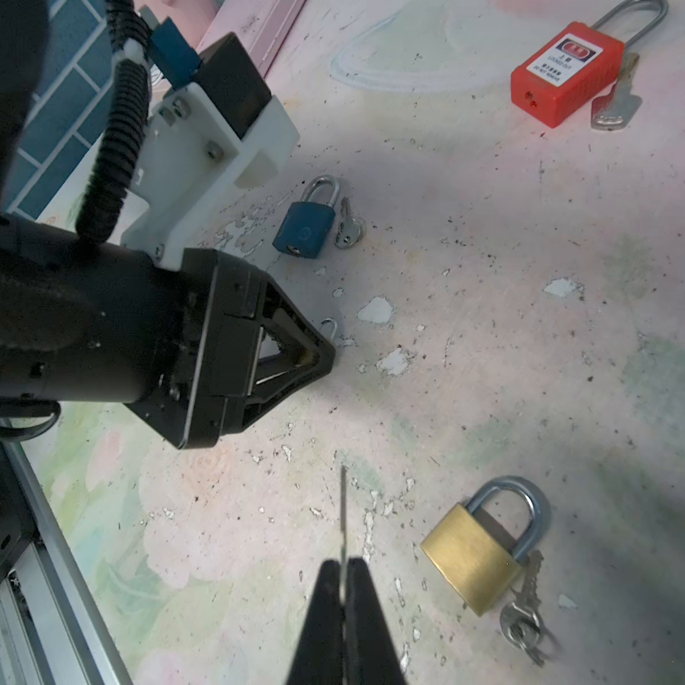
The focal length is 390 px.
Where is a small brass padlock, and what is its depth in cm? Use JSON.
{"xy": [476, 564], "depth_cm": 16.7}
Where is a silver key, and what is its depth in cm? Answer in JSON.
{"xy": [350, 229], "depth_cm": 27.2}
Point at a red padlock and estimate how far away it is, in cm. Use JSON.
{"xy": [571, 69], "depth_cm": 22.1}
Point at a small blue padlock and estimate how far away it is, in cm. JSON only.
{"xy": [309, 220], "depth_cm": 27.3}
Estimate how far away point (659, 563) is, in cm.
15.1
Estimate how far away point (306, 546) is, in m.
0.208
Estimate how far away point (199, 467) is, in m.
0.255
